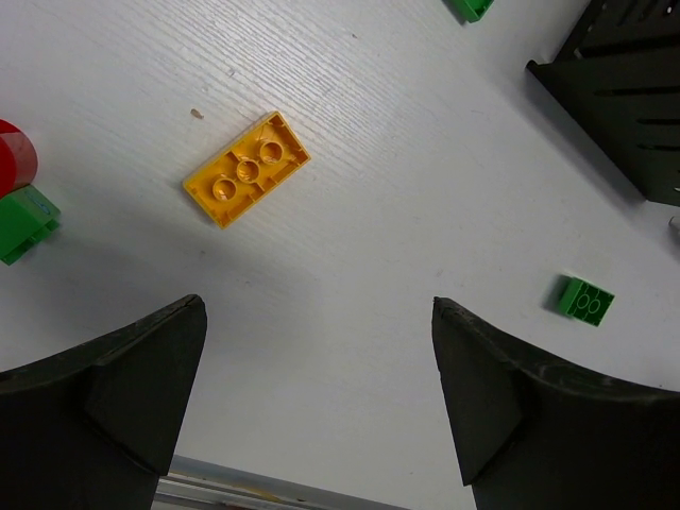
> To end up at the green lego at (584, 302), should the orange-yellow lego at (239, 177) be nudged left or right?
Right.
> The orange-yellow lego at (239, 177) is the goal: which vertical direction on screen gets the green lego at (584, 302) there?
Up.
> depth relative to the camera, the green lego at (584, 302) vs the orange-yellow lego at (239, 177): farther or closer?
Farther.
